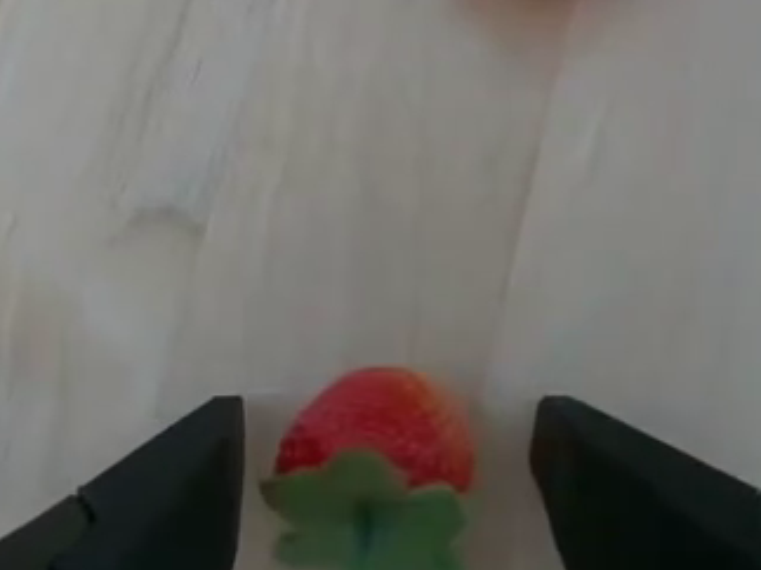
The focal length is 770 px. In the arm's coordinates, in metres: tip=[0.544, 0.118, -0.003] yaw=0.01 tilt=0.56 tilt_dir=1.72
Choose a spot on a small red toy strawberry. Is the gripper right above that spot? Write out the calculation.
Small red toy strawberry: pixel (375, 434)
Spot straight below the gripper: (399, 437)
Gap right in the image ≈ -0.003 m
Gap up in the image ≈ 0.000 m
Image right, in the arm's axes = (cos(yaw), sin(yaw)) = (cos(0.01), sin(0.01)) = (1.000, 0.010)
Image up, in the arm's axes = (-sin(yaw), cos(yaw)) = (-0.010, 1.000)
Move = gap right × image right + gap up × image up = -0.003 × (1.000, 0.010) + 0.000 × (-0.010, 1.000) = (-0.003, 0.000) m
Goal = tip + move = (0.544, 0.118) + (-0.003, 0.000) = (0.541, 0.118) m
Distance to move = √((-0.003)² + 0.000²) = 0.003 m
Lined up (within 0.02 m)? 0.003 < 0.02, so yes
